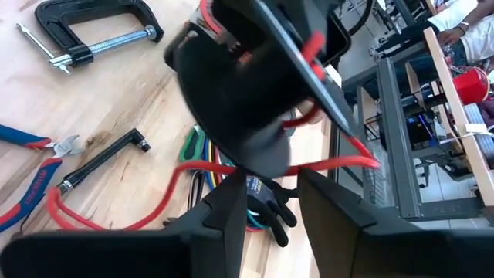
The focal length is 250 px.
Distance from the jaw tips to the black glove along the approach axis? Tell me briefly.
Approximately 246mm.

